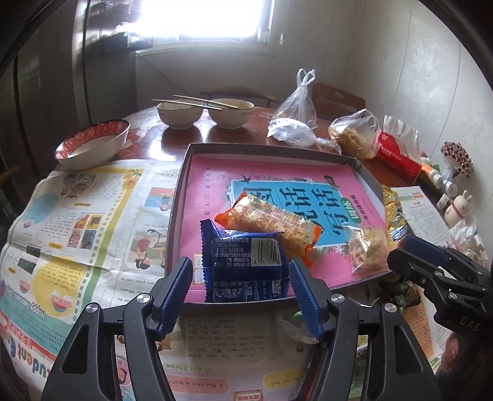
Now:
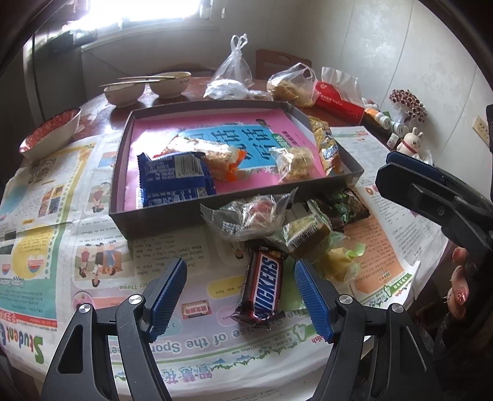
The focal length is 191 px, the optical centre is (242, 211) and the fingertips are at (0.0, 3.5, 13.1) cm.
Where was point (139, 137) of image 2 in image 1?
[196, 180]
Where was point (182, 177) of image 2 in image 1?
[258, 265]
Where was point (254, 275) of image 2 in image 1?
[314, 374]
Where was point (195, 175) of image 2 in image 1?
[272, 265]
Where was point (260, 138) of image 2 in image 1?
[330, 204]
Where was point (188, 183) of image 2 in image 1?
[264, 273]
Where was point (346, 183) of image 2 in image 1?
[407, 268]
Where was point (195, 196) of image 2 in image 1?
[270, 290]
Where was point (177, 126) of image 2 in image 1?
[241, 172]
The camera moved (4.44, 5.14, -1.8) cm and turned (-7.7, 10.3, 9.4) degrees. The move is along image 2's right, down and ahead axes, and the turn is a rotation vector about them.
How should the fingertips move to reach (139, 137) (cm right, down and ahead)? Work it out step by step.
Match in image 1: (196, 180)
Lens distortion: too large to triangulate
Estimated depth: about 23.9 cm
Right of the camera: about -15.5 cm
Down from the camera: about -11.0 cm
Offset = (right, down, depth) - fingertips = (-15.5, -11.0, 23.9) - (0.0, 3.5, 13.1) = (-15.5, -14.5, 10.8) cm
If I closed now, would that point be between the fingertips? no
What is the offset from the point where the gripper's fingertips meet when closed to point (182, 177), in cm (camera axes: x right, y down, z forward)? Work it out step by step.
Match in image 1: (258, 265)
Lens distortion: small
Without the rotation = (258, 265) rotated by (7.7, -10.3, -9.4) degrees = (230, 238)
Disparity in y = 238 - 177 = 61 px
Pixels from centre = 238 - 211 = 27 px
Depth = (focal length * move down - pixels from centre * move ahead) / disparity = (191 * 5.14 - 27 * (-1.8)) / 61 = (981.74 - (-48.6)) / 61 = 1030.34 / 61 = 16.9 cm
Right of the camera: about -5.6 cm
Down from the camera: about -3.2 cm
Offset = (right, down, depth) - fingertips = (-5.6, -3.2, 16.9) - (0.0, 3.5, 13.1) = (-5.6, -6.7, 3.8) cm
If I closed now, would that point be between the fingertips? no
